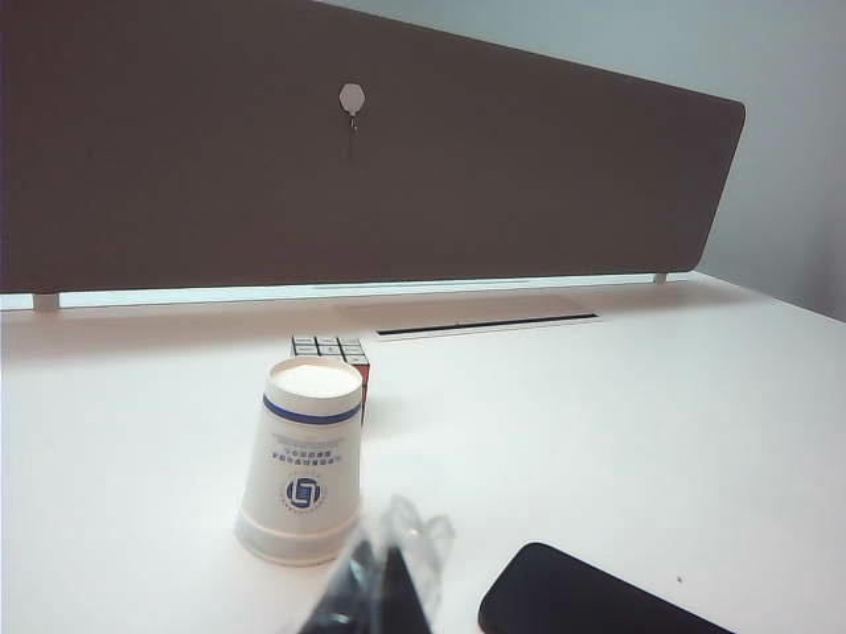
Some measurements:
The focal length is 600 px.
Find the offset of the black phone from the fingertip point, expressed in the gripper frame. No need to be exact. Write numbers in words. seven centimetres right, twenty-two centimetres down, sixteen centimetres forward
